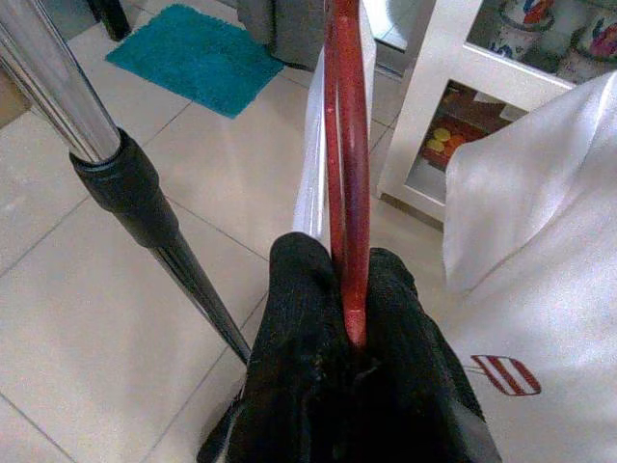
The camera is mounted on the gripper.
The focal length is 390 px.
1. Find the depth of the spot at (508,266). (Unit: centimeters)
about 23.8 centimeters
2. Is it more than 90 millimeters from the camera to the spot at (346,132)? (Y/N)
N
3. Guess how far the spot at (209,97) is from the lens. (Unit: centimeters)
about 116.6 centimeters
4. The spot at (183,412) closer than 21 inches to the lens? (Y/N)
N
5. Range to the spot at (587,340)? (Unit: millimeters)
about 186 millimeters
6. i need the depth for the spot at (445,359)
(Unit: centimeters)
about 6.3 centimeters
